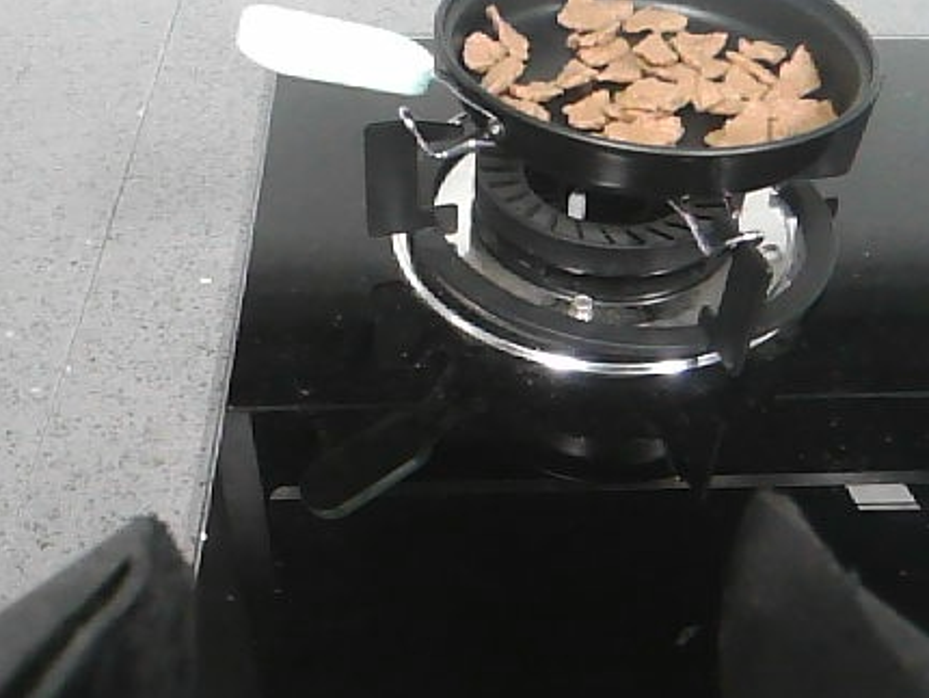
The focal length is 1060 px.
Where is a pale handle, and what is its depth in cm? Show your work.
Location: (297, 44)
Edge pixels: (238, 31), (433, 70)
Span in the image = sqrt((433 - 238)^2 + (70 - 31)^2) = 199 px
Actual span: about 6.3 cm
Depth = focal length * actual span / span in the image = 1060 * 6.3 / 199 = 33.6 cm
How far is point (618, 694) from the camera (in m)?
0.300
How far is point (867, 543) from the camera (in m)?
0.340
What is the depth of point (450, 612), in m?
0.317
